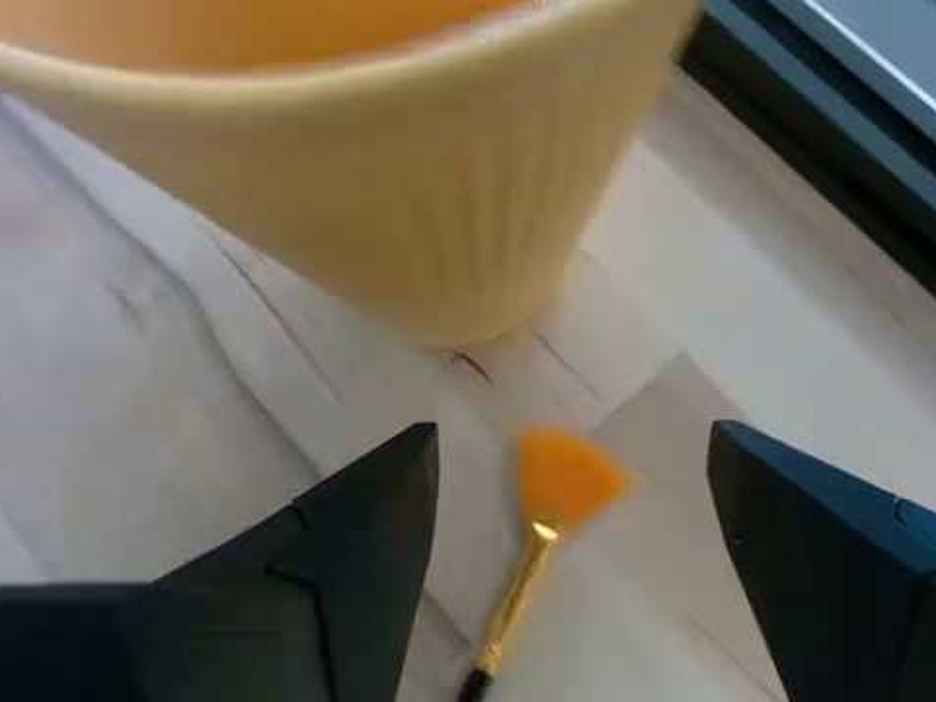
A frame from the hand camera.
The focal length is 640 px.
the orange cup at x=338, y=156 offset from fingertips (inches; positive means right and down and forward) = -1.0, -2.1, -1.8
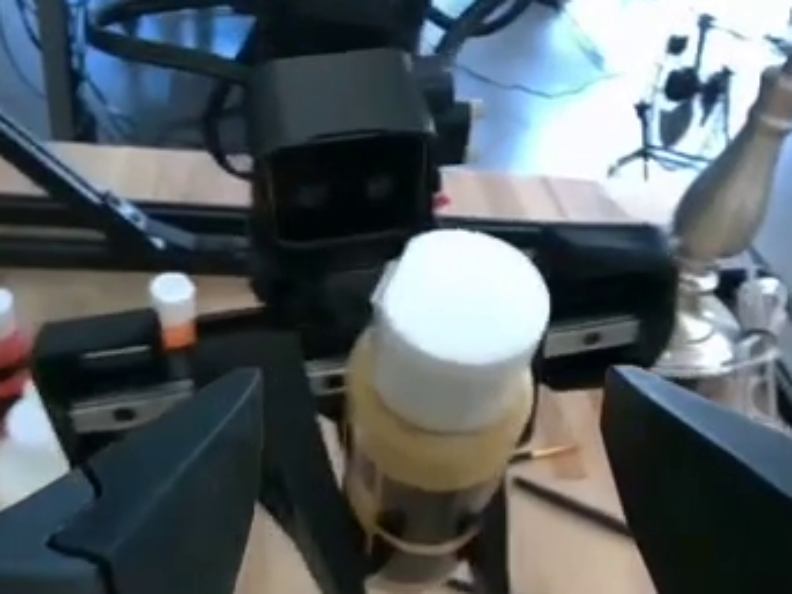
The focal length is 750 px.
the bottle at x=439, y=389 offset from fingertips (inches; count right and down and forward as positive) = -0.1, +0.0, +0.2
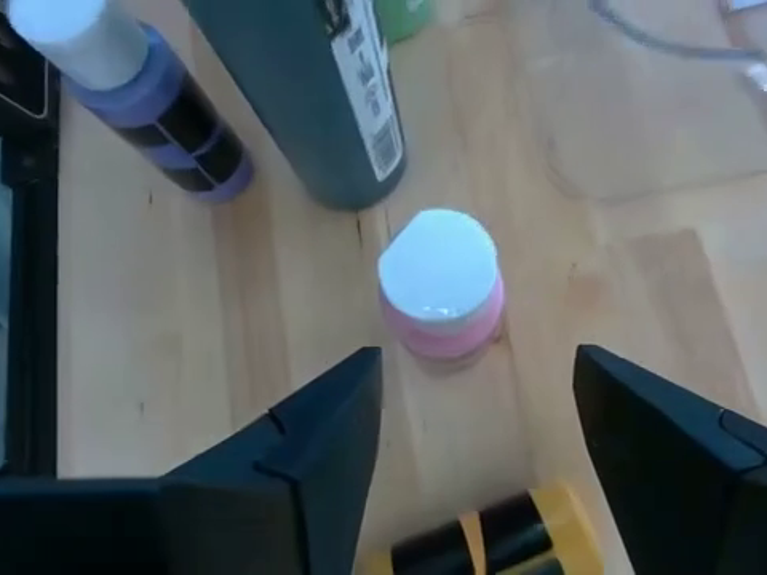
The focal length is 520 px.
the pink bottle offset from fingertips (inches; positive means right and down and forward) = -0.4, -0.6, +0.5
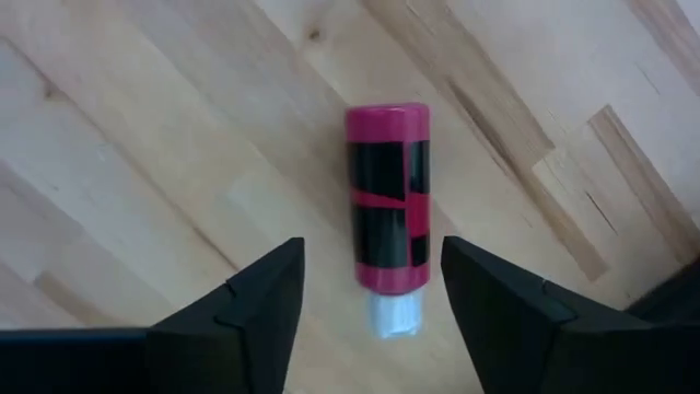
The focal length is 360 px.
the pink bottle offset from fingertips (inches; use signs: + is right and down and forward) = +0.2, -0.1, +1.2
